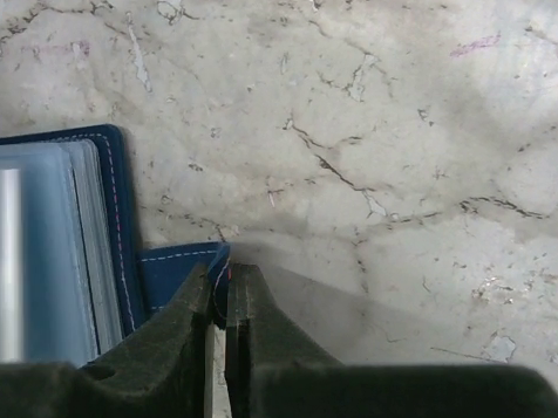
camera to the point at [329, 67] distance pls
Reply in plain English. The range from the camera to the point at [329, 67] is 0.134 m.
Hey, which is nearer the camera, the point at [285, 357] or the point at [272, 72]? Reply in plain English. In the comparison between the point at [285, 357] and the point at [272, 72], the closer to the camera is the point at [285, 357].
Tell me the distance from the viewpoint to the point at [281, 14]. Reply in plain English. From the viewpoint of this photo, the point at [281, 14] is 0.135 m away.
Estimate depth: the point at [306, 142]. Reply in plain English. From the look of it, the point at [306, 142] is 0.140 m from the camera.
